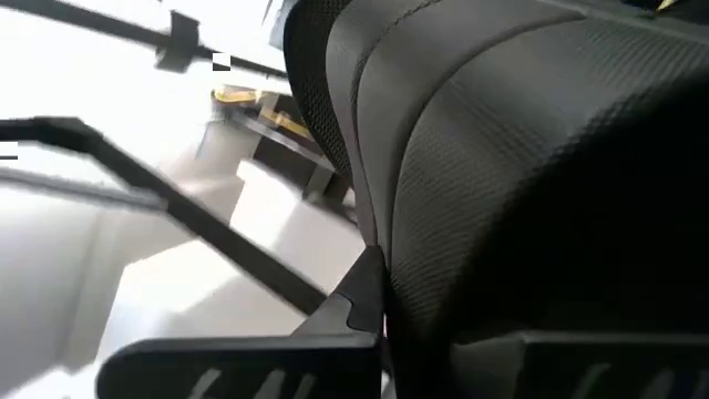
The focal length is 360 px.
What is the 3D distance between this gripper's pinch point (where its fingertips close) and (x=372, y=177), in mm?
27

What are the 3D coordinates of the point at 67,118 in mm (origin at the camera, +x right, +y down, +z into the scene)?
(-465, -130, 560)

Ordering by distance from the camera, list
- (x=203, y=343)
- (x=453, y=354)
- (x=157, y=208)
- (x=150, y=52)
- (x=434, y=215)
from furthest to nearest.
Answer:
(x=150, y=52)
(x=157, y=208)
(x=434, y=215)
(x=453, y=354)
(x=203, y=343)

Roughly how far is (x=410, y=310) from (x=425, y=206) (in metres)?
0.024

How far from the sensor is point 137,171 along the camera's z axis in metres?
0.557

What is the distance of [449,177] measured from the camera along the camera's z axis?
0.077 metres

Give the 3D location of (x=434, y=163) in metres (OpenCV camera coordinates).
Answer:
(0.017, -0.008, 0.083)

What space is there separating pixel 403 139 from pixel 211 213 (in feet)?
1.629

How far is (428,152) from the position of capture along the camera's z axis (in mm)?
86

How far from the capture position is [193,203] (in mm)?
535

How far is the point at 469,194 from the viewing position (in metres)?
0.071

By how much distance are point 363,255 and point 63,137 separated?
647 millimetres

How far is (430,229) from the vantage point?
7.8 centimetres

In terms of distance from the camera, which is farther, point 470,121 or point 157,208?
point 157,208

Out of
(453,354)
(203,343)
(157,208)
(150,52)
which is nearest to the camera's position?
(203,343)

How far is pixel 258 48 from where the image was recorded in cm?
172.2

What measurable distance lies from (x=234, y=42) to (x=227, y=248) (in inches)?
52.02

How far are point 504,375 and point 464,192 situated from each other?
38 millimetres

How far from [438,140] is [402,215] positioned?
20 millimetres

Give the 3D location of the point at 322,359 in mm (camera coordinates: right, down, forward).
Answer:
(-4, 16, 35)

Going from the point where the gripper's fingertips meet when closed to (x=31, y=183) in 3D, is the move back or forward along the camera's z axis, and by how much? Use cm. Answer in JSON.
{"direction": "forward", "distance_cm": 35.5}

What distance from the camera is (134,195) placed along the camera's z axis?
521 mm

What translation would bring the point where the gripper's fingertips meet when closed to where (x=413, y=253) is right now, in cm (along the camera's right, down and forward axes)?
(0.1, -0.6, -2.8)

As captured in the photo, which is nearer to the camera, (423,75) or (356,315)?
(356,315)

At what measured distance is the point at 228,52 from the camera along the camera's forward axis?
1503mm

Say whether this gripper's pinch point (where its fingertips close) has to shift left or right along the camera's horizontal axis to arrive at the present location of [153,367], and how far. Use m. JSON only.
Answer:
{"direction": "left", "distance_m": 0.031}
